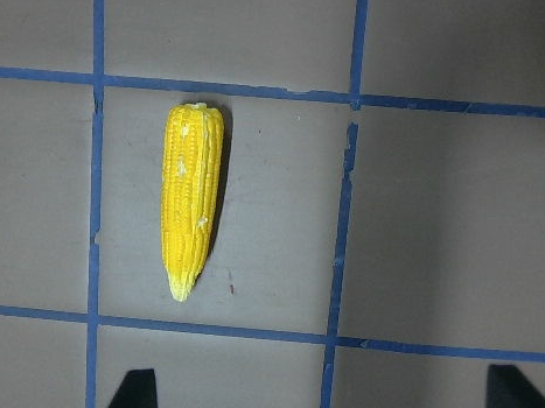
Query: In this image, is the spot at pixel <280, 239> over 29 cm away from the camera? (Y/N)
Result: Y
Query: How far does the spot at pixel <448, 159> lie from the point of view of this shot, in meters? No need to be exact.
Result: 0.49 m
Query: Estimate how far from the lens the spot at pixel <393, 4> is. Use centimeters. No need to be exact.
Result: 46 cm
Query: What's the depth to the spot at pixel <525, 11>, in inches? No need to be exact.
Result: 18 in
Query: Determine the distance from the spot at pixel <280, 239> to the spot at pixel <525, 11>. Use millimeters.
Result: 295 mm
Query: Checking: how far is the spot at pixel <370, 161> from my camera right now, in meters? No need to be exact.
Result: 0.50 m
